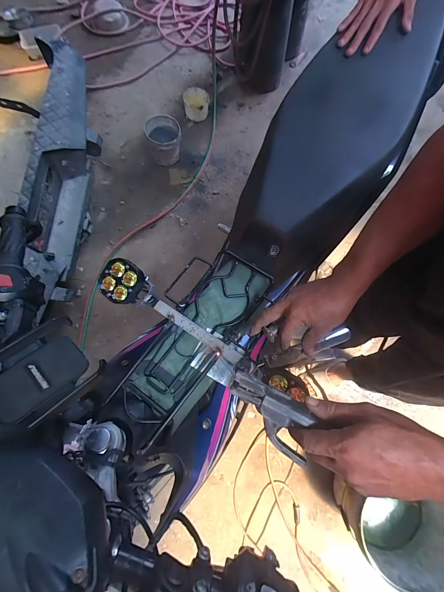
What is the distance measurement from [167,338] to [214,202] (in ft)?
4.002

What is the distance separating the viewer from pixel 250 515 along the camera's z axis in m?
1.063

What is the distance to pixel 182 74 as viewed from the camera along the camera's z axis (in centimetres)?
171.2

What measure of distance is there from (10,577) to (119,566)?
73 millimetres

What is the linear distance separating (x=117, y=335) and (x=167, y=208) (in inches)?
30.00

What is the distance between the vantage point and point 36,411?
0.754 feet

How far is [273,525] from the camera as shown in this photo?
3.465 feet

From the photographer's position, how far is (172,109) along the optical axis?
1653mm

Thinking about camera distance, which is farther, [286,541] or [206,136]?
[206,136]

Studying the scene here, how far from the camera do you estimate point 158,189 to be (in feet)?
5.044

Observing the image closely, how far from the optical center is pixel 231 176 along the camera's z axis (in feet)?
5.097

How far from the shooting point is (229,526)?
3.455 ft

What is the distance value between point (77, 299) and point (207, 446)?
115.3 centimetres

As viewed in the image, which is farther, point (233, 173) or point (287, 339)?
point (233, 173)

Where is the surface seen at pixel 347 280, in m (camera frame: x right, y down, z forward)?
(0.177, -0.022, 0.364)

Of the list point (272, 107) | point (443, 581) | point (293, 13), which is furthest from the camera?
point (272, 107)

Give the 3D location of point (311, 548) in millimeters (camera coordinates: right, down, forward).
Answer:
(355, 1002, 1023)

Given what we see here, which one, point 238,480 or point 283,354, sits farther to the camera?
point 238,480

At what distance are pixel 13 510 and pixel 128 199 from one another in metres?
1.572

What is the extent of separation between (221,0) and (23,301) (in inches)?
92.18

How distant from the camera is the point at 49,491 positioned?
206mm

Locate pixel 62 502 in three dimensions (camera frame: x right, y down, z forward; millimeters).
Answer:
(-126, 163, 204)

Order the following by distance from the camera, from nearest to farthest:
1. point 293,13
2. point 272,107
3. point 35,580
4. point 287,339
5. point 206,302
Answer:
point 35,580
point 287,339
point 206,302
point 293,13
point 272,107
